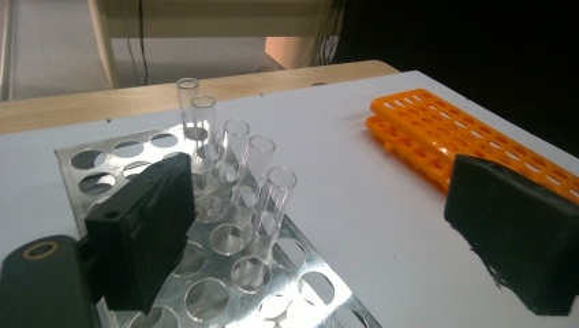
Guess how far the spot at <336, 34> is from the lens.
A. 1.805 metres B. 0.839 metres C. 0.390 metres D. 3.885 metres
A
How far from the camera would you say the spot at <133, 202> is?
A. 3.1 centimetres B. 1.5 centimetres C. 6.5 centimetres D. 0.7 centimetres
C
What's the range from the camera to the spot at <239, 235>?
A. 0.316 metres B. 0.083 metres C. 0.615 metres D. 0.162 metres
D
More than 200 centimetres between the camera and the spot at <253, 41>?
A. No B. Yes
B
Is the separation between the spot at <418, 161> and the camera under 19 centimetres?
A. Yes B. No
B
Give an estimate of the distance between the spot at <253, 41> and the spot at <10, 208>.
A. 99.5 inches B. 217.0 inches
A
